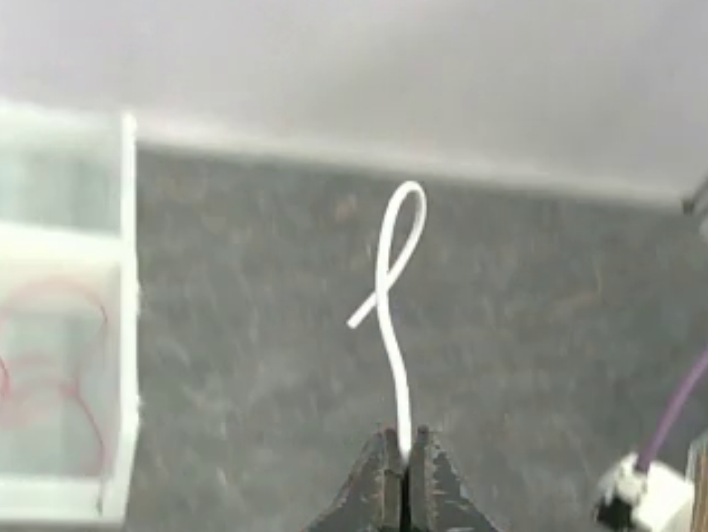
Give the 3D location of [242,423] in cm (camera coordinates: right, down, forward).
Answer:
(-8.3, 11.9, 65.8)

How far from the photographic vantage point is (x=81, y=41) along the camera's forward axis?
0.750 metres

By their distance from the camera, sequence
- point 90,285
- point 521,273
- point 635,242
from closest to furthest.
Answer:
point 90,285 → point 521,273 → point 635,242

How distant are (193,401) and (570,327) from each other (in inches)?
15.65

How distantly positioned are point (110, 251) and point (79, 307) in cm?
5.8

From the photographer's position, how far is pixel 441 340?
0.787 metres

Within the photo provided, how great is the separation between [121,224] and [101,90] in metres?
0.203

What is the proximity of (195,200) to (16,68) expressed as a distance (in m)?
0.176

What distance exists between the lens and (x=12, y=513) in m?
0.527

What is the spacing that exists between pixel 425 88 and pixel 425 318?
0.765 feet

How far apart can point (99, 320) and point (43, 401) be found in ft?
0.250

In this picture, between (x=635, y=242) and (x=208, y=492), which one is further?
(x=635, y=242)

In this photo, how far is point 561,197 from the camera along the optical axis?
100.0 centimetres

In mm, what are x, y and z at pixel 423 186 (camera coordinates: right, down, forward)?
(73, -81, 920)

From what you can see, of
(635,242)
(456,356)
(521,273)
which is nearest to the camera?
(456,356)

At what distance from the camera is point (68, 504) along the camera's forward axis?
1.758 ft

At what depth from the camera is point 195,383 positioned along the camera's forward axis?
26.29 inches

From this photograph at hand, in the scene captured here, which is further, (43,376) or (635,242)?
(635,242)

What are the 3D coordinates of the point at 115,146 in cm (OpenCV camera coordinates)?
(-18.4, -9.1, 70.6)

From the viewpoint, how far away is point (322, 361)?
72.4 centimetres

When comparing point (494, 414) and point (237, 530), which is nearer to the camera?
point (237, 530)

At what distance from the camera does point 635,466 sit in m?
0.472

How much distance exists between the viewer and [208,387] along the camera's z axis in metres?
0.669
